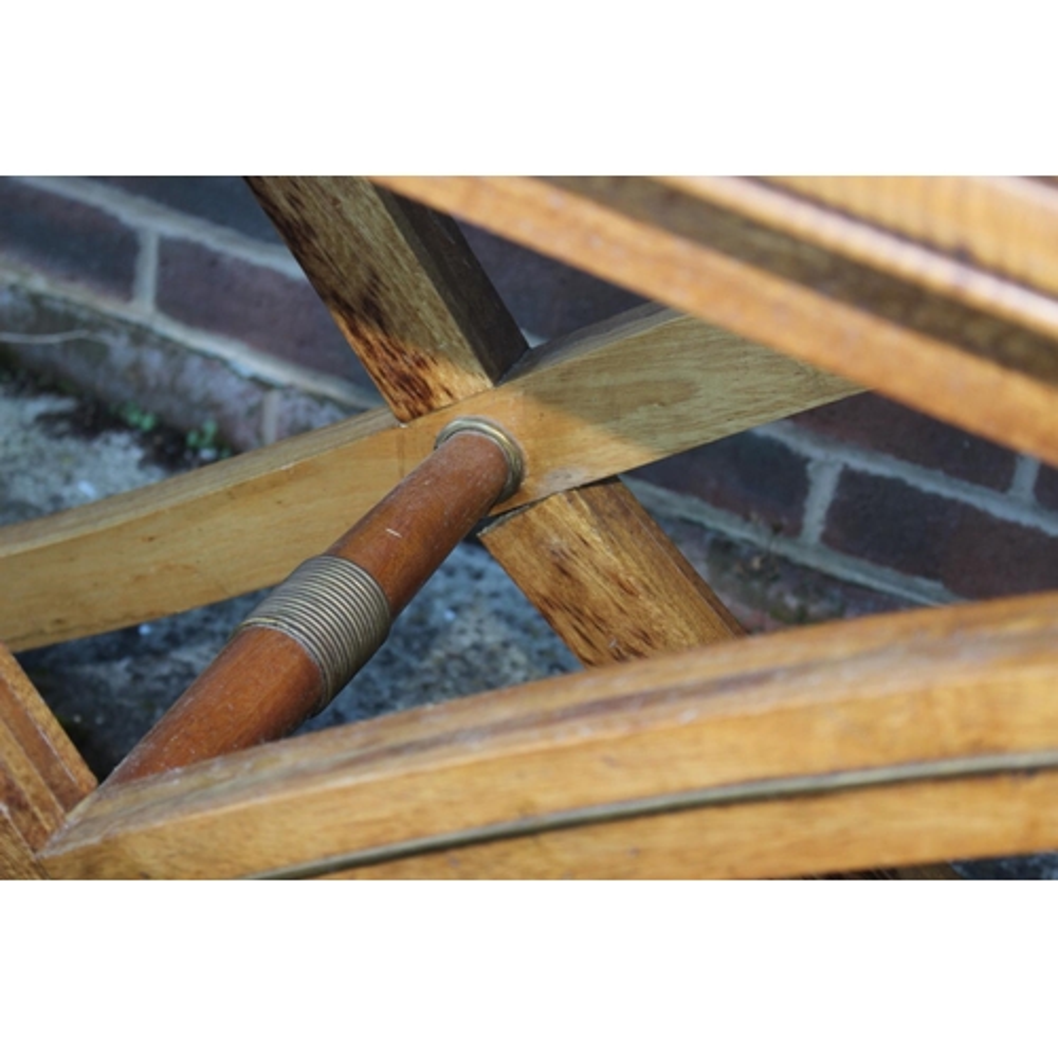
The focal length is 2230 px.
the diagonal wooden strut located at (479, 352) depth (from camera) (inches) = 33
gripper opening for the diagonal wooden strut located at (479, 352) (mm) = 54
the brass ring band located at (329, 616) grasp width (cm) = 4
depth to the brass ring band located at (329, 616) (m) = 0.73
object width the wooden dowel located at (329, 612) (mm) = 36
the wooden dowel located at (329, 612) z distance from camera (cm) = 73
